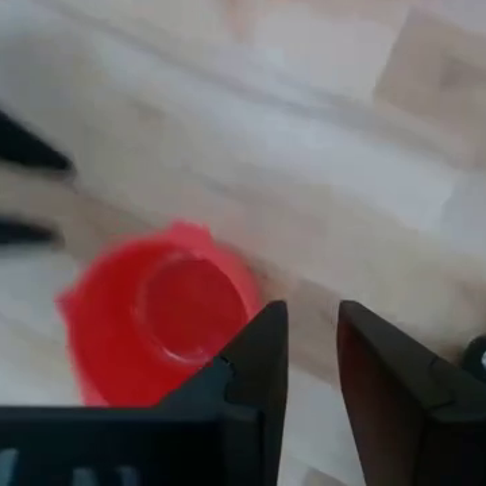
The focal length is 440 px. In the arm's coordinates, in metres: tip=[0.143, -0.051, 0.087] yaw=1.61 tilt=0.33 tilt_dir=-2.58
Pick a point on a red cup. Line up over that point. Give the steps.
Red cup: at (161, 304)
Spot straight below the gripper: (331, 268)
Offset right in the picture ≈ -0.080 m
Offset up in the picture ≈ -0.017 m
Picture right, in the arm's axes = (cos(yaw), sin(yaw)) = (cos(1.61), sin(1.61)) = (-0.039, 0.999)
Picture up, in the arm's axes = (-sin(yaw), cos(yaw)) = (-0.999, -0.039)
Move = offset right · picture right + offset up · picture up = -0.080 · (-0.039, 0.999) + (-0.017) · (-0.999, -0.039) = (0.020, -0.079) m
Target = tip + move = (0.143, -0.051) + (0.020, -0.079) = (0.163, -0.130) m
Distance to move = √(0.020² + (-0.079)²) = 0.081 m
Lined up already (within 0.02 m)? 0.081 ≥ 0.02, so no
